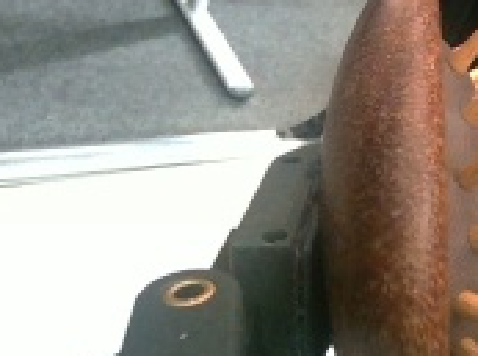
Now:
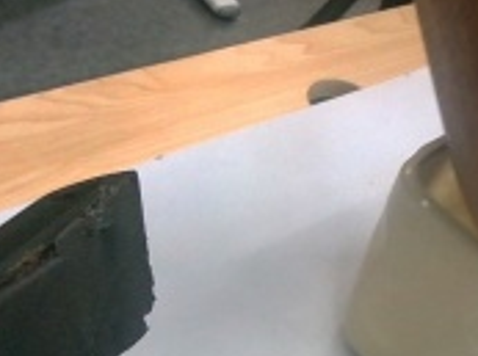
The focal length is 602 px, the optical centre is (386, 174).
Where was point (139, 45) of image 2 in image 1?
[144, 111]
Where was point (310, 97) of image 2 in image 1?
hidden
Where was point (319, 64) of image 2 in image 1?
hidden
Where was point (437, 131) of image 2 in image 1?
hidden
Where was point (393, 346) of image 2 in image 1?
out of view
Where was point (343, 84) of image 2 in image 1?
hidden
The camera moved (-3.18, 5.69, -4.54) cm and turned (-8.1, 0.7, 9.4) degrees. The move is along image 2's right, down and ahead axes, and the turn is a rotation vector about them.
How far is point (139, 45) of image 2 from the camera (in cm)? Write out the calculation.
In image 1: (144, 111)
Lens distortion: small
Without the rotation = (144, 111) rotated by (8.1, -0.7, -9.4) degrees = (116, 66)
Parallax in x = 116 - 139 = -23 px
Pixels from centre = 116 - 386 = -270 px
Depth = (focal length * move right - pixels from centre * move ahead) / parallax = (602 * (-3.18) - (-270) * (-4.54)) / (-23) = (-1914.36 - 1225.8) / (-23) = -3140.16 / (-23) = 136.5 cm
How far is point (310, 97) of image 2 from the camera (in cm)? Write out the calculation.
In image 1: hidden, so can't triangulate
Depth ~ 43.1 cm
